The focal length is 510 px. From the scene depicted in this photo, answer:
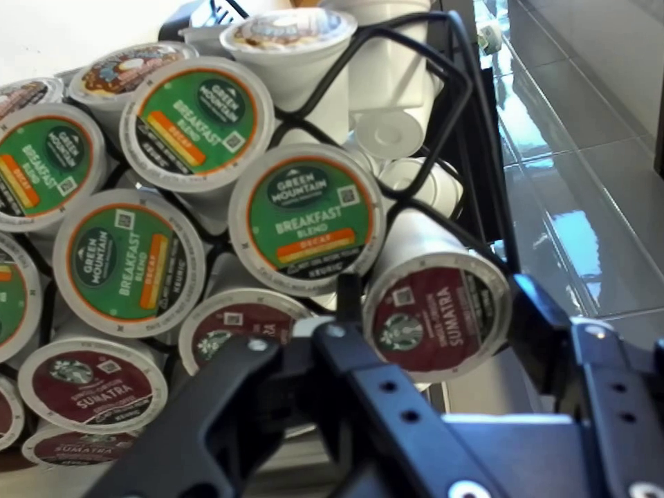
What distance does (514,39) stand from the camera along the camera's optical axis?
54.98 inches

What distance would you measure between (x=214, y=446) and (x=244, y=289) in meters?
0.079

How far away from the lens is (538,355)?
0.456 ft

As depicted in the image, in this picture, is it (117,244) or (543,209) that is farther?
(543,209)

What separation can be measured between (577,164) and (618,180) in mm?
86

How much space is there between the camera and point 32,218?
17.3 centimetres

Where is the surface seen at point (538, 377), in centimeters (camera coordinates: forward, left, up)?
(13.9, -5.7, -3.5)

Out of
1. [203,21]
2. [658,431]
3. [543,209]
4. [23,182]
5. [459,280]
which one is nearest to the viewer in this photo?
[658,431]

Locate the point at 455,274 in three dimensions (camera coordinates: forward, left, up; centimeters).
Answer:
(15.4, -3.8, -0.8)

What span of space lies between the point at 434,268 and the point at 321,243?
3.6 cm

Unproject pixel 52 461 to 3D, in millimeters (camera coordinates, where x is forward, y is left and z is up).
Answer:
(228, 124, -95)

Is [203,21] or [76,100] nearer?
[76,100]

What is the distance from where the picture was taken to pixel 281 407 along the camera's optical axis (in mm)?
117

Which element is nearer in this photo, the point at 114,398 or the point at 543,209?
the point at 114,398

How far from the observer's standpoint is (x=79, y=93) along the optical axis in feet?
0.619

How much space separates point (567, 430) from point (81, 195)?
0.160m

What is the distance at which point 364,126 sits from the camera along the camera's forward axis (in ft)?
0.679

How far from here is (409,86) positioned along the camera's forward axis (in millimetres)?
199

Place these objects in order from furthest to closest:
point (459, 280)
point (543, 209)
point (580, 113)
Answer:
1. point (580, 113)
2. point (543, 209)
3. point (459, 280)

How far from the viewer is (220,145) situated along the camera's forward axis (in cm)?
16.5

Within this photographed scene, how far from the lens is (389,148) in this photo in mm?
210

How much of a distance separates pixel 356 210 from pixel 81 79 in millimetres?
122

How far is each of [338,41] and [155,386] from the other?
0.464 feet
